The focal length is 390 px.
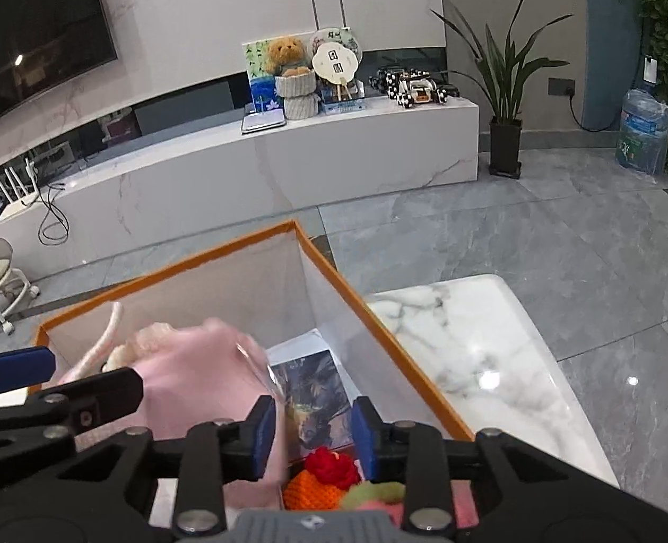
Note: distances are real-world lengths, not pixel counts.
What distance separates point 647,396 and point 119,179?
1.672 metres

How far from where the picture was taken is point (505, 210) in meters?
1.284

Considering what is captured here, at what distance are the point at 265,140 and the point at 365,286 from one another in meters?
0.600

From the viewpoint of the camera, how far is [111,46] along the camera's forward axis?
1067mm

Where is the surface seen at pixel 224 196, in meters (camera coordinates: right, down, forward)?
(-0.379, -0.269, 1.346)

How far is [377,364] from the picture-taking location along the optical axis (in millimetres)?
229

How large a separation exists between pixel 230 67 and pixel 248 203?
1.761ft

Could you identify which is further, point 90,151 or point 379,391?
point 90,151

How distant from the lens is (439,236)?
1199 millimetres

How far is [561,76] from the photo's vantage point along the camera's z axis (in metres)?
1.506

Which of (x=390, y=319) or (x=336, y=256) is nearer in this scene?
(x=390, y=319)

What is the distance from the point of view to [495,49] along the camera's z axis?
127.3 centimetres

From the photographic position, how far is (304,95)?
4.215 ft

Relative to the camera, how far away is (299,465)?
0.232m

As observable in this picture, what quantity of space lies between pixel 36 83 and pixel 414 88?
140.4 centimetres

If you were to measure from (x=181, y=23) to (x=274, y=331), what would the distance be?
1.367 meters

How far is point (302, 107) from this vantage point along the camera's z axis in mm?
1306

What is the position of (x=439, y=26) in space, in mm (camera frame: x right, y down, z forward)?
(426, -983, 1329)

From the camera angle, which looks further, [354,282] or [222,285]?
[354,282]

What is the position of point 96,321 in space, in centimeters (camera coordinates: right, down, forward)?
(-17.5, 3.4, 25.5)

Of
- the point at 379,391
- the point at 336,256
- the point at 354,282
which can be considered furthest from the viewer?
the point at 336,256

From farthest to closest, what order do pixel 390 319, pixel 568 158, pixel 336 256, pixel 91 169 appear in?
pixel 568 158, pixel 91 169, pixel 336 256, pixel 390 319

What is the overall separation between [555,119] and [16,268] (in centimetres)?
255.0
